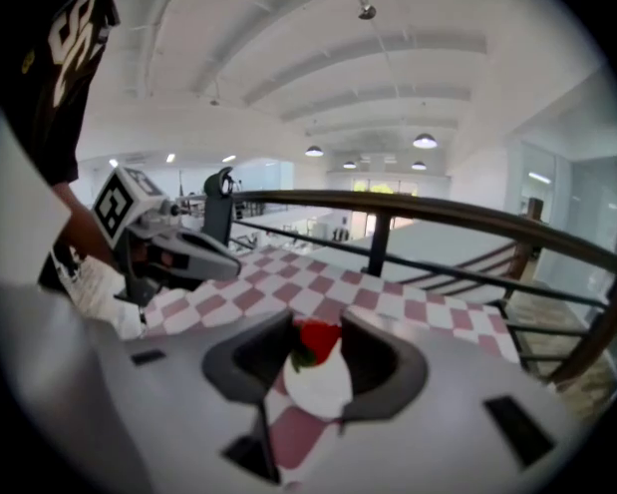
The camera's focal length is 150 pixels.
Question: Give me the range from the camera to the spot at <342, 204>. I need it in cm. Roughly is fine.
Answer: approximately 56 centimetres

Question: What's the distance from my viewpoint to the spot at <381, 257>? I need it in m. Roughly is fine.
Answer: approximately 0.53 metres

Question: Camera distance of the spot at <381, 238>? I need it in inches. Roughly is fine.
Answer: approximately 20 inches

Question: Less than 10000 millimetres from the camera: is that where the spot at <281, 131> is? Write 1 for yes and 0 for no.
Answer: 1

